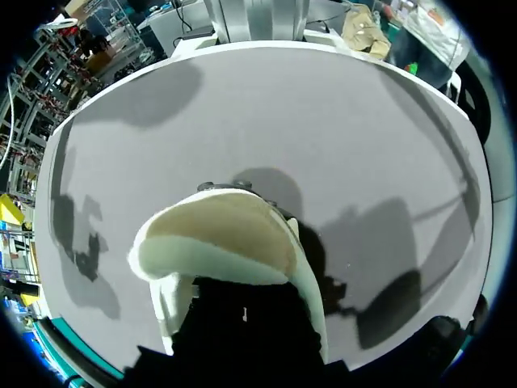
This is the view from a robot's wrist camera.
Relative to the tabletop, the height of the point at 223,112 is zero centimetres.
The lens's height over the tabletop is fifteen centimetres.
